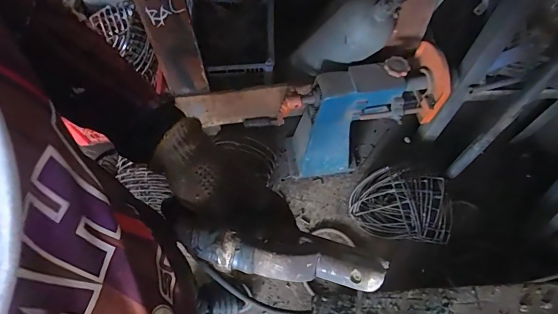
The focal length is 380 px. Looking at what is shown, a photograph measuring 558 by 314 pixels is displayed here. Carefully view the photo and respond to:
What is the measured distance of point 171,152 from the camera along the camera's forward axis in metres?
0.36

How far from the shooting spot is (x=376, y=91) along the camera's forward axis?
1028 millimetres

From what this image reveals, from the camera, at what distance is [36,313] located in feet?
0.64

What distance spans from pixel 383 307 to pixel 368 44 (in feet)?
2.56

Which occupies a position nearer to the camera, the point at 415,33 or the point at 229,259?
the point at 229,259

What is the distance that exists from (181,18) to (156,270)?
80.2cm

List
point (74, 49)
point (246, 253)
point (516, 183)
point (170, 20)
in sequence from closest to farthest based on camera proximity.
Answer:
point (246, 253), point (74, 49), point (170, 20), point (516, 183)

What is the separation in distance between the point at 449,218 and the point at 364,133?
0.44m

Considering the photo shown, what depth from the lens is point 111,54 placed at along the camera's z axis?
0.37 metres

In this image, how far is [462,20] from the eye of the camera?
1.26m

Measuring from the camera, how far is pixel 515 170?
1421 millimetres

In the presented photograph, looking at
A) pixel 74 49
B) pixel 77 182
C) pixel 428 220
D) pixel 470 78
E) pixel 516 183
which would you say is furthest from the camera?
pixel 516 183

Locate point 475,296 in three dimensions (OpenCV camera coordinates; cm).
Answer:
(18.6, 13.2, 36.6)

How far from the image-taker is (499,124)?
1.11m

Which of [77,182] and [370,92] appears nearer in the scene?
[77,182]

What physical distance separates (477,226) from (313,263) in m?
1.17

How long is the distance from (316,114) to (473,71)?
44.7 cm

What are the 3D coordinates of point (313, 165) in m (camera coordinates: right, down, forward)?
(0.120, 0.029, 1.350)

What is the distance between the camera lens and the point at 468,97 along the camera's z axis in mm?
1145

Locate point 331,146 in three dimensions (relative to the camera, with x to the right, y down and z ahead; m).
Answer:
(0.172, -0.034, 1.264)

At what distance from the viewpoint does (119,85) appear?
0.35 metres

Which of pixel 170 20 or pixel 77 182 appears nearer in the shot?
pixel 77 182

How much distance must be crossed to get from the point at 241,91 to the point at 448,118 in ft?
2.17
